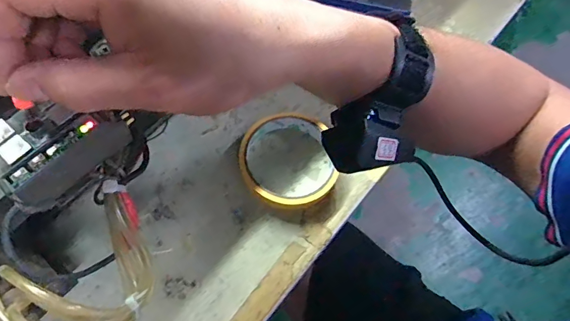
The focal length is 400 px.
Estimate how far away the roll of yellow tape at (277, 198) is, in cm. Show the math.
Endpoints: (240, 172), (338, 172)
Physical size ≈ 8.7 cm
Apparent size = 338 − 240 = 98 px
Distance from the camera = focal length × physical size / apparent size = 400 × 8.7 / 98 = 35.5 cm
